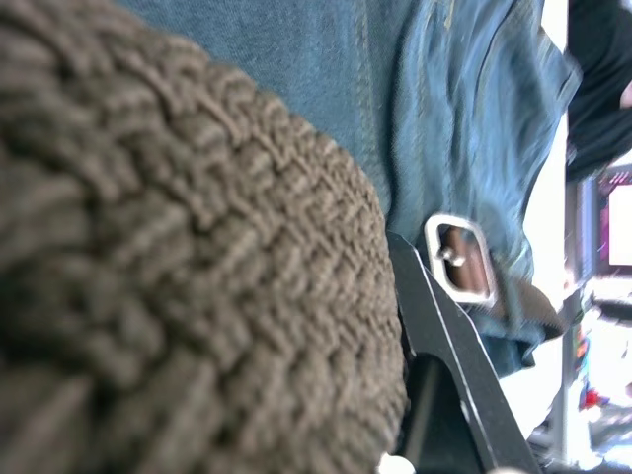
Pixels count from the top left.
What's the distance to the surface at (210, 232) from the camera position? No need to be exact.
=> 2 in.
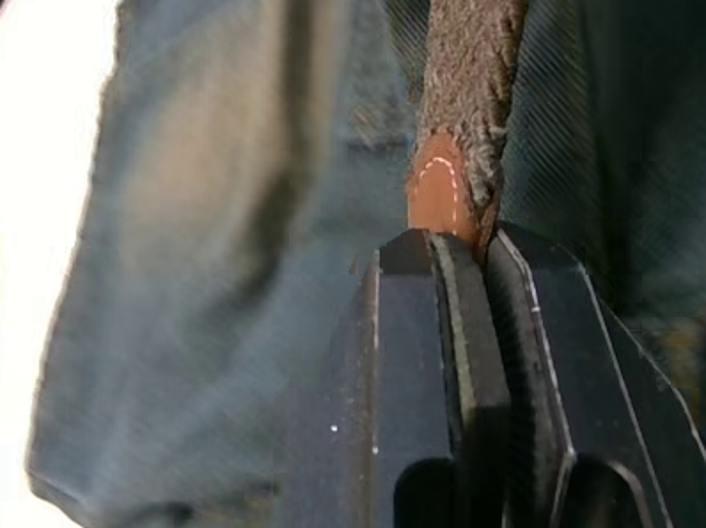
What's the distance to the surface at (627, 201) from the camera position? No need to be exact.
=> 5 in.
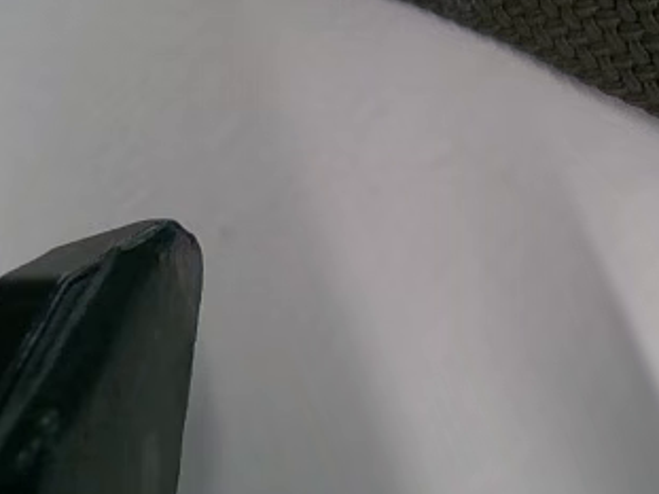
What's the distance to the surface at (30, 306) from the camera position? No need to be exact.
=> 3 in.
